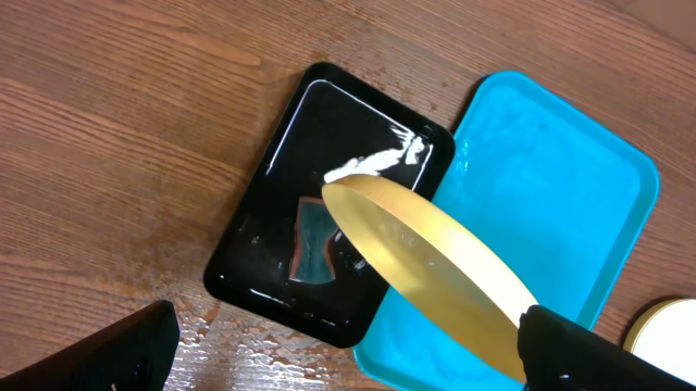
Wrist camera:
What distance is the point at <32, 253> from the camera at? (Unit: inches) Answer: 14.2 in.
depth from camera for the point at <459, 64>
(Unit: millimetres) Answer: 430 mm.
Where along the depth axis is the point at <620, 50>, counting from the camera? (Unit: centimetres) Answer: 46.9 cm.
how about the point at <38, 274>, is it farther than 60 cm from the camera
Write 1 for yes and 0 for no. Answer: 0
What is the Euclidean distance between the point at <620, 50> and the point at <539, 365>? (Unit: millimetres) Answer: 551 mm.
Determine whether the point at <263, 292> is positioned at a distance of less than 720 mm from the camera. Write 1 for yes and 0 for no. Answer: 1
